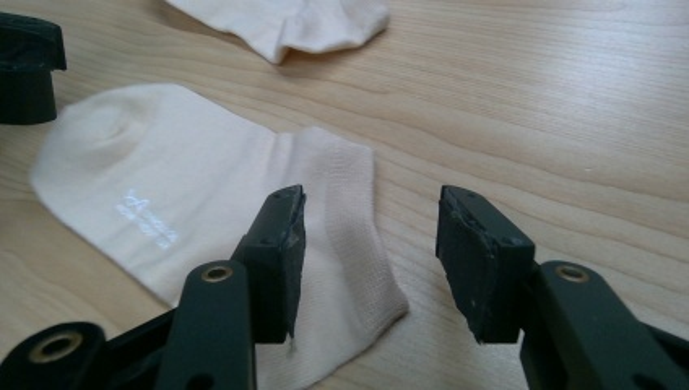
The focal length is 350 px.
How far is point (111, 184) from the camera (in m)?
0.16
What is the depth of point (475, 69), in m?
0.17
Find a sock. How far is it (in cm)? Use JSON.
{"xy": [158, 171], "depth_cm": 16.2}
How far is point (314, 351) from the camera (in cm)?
11.0
